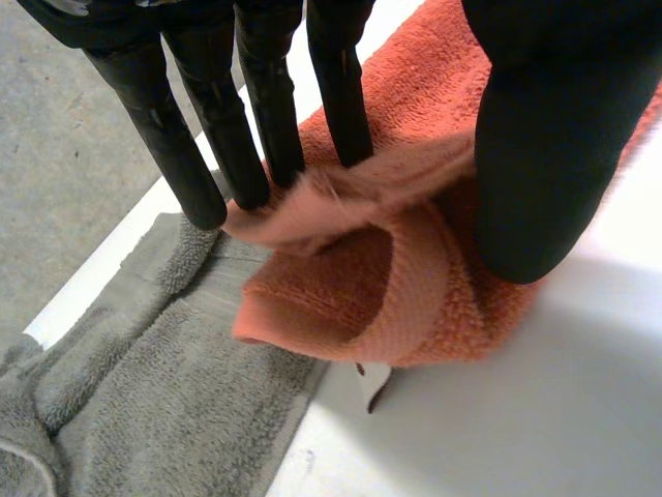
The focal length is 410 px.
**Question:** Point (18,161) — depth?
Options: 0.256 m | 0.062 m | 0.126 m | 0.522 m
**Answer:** 0.522 m

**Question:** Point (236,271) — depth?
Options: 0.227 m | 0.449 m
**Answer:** 0.227 m

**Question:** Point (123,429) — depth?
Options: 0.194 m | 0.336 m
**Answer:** 0.194 m

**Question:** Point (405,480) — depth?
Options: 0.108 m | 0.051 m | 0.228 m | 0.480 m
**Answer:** 0.108 m

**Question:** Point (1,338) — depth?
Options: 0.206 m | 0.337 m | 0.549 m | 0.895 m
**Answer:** 0.549 m

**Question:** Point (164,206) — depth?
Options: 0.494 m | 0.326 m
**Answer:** 0.494 m

